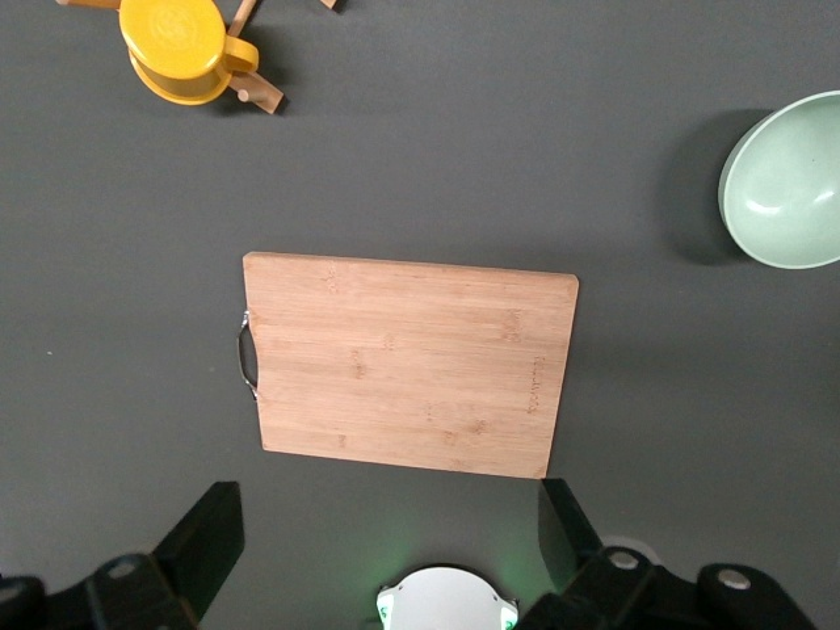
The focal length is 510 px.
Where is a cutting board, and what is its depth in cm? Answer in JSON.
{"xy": [403, 364], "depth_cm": 53.4}
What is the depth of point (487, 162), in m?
0.461
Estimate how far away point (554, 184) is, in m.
0.462
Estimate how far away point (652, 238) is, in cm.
47.1
